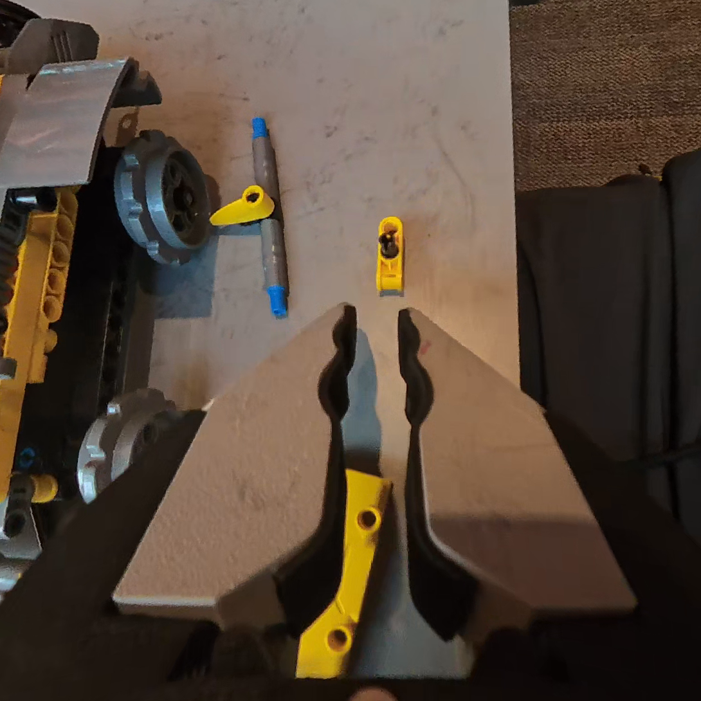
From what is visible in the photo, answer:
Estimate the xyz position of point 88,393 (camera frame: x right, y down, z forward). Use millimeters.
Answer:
(-75, 13, 154)

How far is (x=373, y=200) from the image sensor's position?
7.01 inches

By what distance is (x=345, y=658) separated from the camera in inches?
5.57

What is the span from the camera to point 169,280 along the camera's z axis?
185mm

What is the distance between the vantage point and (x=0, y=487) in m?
0.131

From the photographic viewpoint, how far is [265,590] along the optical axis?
66 millimetres

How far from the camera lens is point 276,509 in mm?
77

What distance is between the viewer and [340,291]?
17.2cm

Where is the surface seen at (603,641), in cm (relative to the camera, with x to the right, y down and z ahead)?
(3.0, 3.4, 5.8)

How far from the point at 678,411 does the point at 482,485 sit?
201 mm

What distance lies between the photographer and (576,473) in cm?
8.0

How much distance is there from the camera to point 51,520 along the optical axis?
0.556 feet

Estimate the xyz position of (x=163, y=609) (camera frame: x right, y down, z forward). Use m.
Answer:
(-0.023, 0.032, 0.064)
